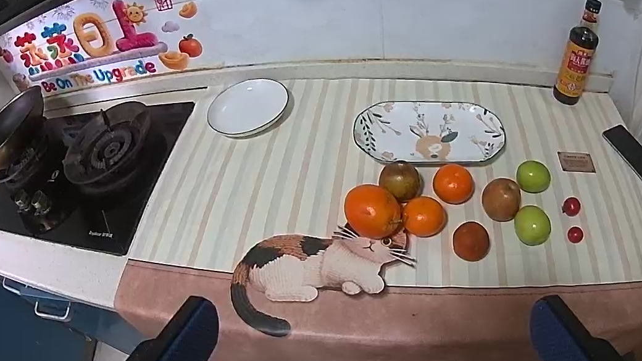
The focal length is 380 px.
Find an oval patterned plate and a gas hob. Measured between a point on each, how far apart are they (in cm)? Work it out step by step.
Oval patterned plate: pixel (478, 136), depth: about 68.7 cm
Gas hob: pixel (86, 169), depth: about 66.2 cm
Offset across the image: about 83.5 cm
Depth offset = 68.7 - 66.2 = 2.5 cm
Distance = sqrt(offset across the image^2 + depth offset^2) = sqrt(83.5^2 + 2.5^2) = 83.5 cm
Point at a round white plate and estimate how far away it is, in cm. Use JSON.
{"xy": [248, 105], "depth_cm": 77.0}
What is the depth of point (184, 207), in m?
0.622
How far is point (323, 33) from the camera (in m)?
0.740
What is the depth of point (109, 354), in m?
1.144
